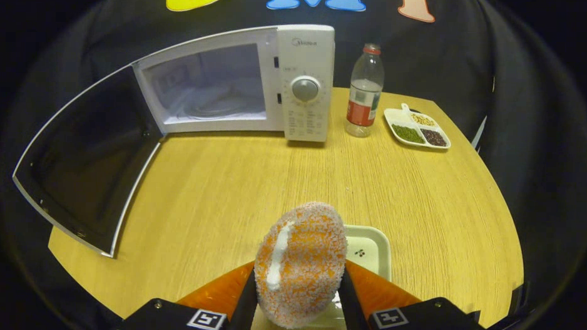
What's the depth of the spot at (395, 108) in this frame?

~49.6 centimetres

What depth would a depth sensor at the camera report for the spot at (407, 195)?

~28.4 centimetres

I'm wondering how far the spot at (395, 108) is from the spot at (376, 50).

~27.3 centimetres

I'm wondering how far the spot at (366, 139) is from the spot at (374, 262).

~27.6 centimetres

For the spot at (226, 306) and the spot at (366, 139), which is farther from the camera?

the spot at (366, 139)

Which is farther away in this picture, the spot at (376, 50) or the spot at (374, 262)?

the spot at (376, 50)

